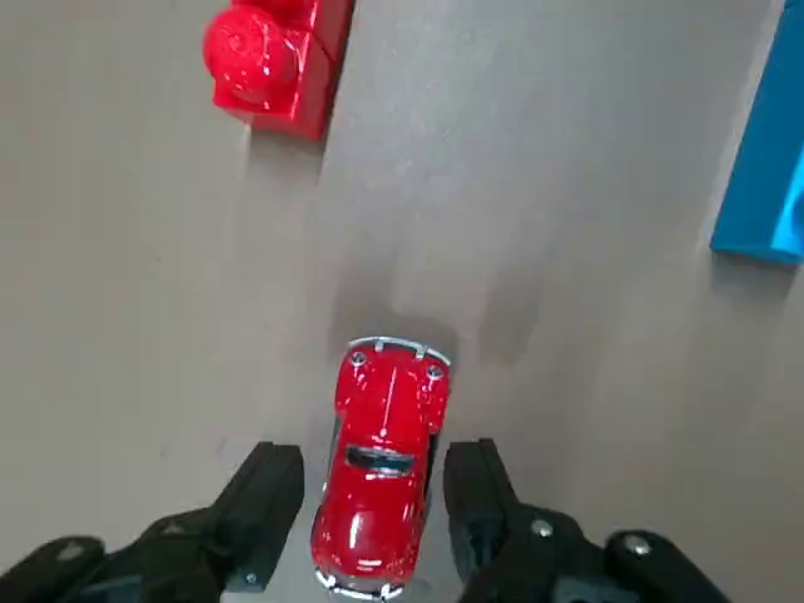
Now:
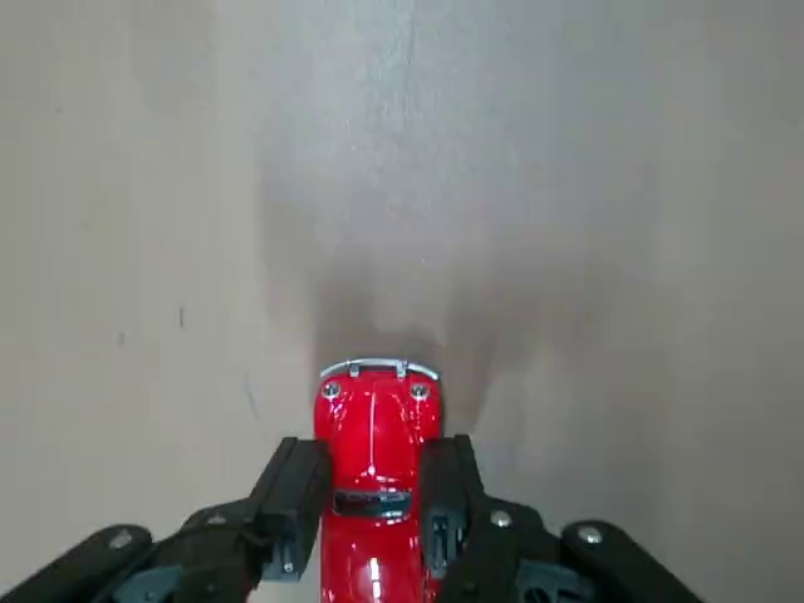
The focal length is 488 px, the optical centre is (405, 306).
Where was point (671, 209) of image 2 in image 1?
[635, 456]
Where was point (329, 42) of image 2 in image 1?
[402, 264]
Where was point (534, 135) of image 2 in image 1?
[545, 376]
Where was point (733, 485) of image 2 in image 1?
out of view
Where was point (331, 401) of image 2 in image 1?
moved
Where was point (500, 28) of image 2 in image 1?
[539, 290]
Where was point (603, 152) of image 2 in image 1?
[594, 403]
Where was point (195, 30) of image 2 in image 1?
[294, 225]
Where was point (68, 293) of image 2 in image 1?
[130, 401]
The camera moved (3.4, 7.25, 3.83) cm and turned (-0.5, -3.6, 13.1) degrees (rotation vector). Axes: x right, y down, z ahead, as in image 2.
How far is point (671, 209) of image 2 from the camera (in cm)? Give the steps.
Same point in image 1: (635, 456)
Lens distortion: small
Without the rotation = (635, 456) rotated by (0.5, 3.6, -13.1) degrees = (702, 395)
Shift in y = 395 − 209 = 186 px
Pixels from centre = 395 − 306 = 89 px
Depth = (focal length × move down − pixels from centre × move ahead) / shift = (488 × 7.25 − 89 × 3.83) / 186 = (3538 − 340.87) / 186 = 3197.13 / 186 = 17.2 cm
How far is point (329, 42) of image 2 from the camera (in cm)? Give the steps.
Same point in image 1: (402, 264)
Lens distortion: small
Without the rotation = (402, 264) rotated by (0.5, 3.6, -13.1) degrees = (422, 258)
Shift in y = 258 − 42 = 216 px
Pixels from centre = 258 − 306 = -48 px
Depth = (focal length × move down − pixels from centre × move ahead) / shift = (488 × 7.25 − (-48) × 3.83) / 216 = (3538 − (-183.84)) / 216 = 3721.84 / 216 = 17.2 cm
